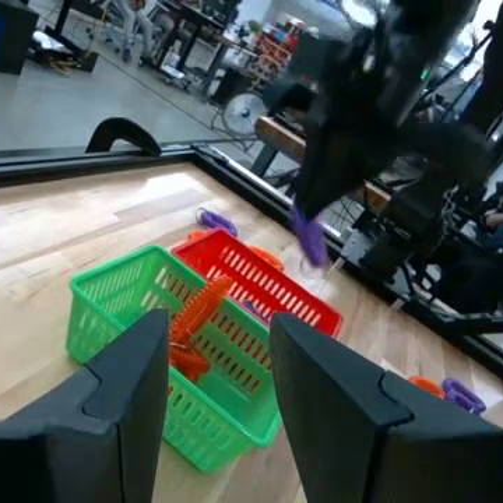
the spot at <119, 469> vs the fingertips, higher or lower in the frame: lower
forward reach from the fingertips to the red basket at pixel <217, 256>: 33.9 centimeters
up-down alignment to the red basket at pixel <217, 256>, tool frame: down 10.3 centimeters
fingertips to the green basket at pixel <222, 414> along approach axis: 10.8 centimeters
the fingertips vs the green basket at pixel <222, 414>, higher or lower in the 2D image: higher
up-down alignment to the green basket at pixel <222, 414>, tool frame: down 11.1 centimeters
